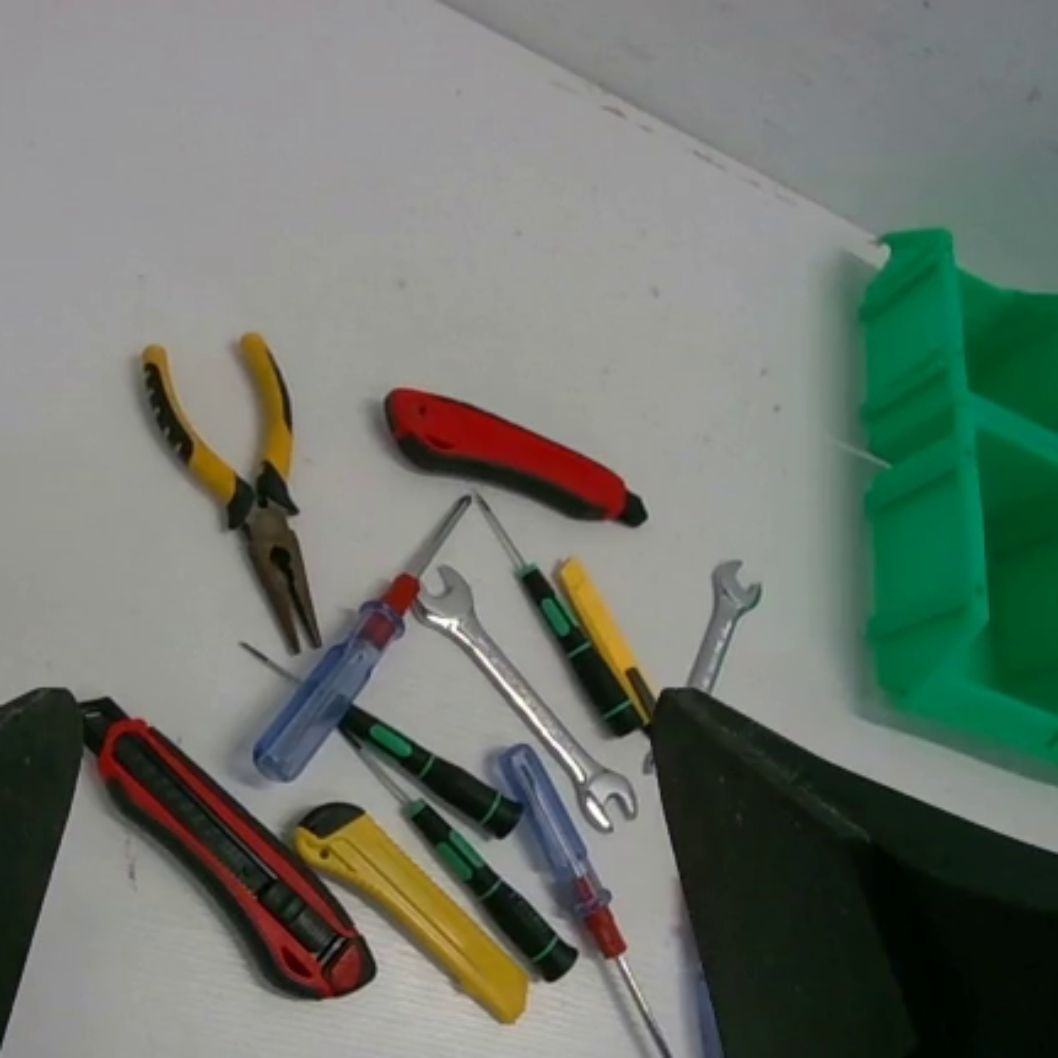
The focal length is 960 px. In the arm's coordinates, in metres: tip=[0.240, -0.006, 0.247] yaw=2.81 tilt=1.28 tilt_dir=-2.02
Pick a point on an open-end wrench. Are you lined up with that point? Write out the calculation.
Open-end wrench: at (447, 612)
Spot straight below the gripper: (156, 870)
Offset right in the image ≈ 0.127 m
Offset up in the image ≈ 0.125 m
Image right, in the arm's axes = (cos(yaw), sin(yaw)) = (cos(2.81), sin(2.81)) = (-0.946, 0.326)
Image up, in the arm's axes = (-sin(yaw), cos(yaw)) = (-0.326, -0.946)
Move = offset right * image right + offset up * image up = 0.127 * (-0.946, 0.326) + 0.125 * (-0.326, -0.946) = (-0.161, -0.077) m
Goal = tip + move = (0.240, -0.006) + (-0.161, -0.077) = (0.079, -0.083) m
Distance to move = sqrt((-0.161)^2 + (-0.077)^2) = 0.178 m
Lined up (within 0.02 m)? 0.178 >= 0.02, so no
